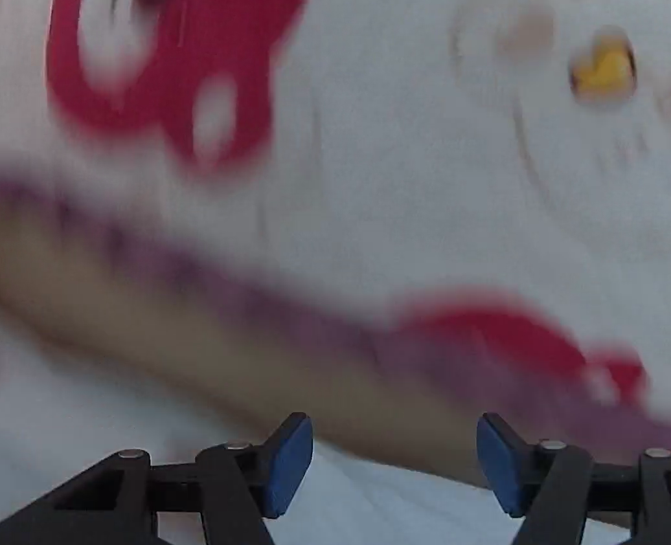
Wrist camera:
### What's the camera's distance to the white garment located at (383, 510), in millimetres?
311 mm

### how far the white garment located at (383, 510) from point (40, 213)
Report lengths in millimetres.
353 mm

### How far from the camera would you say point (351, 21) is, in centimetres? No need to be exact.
25 cm

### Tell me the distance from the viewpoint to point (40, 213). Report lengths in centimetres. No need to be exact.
34 cm

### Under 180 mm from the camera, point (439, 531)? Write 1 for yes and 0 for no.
0

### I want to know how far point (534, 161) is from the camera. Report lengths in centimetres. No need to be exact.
26 cm

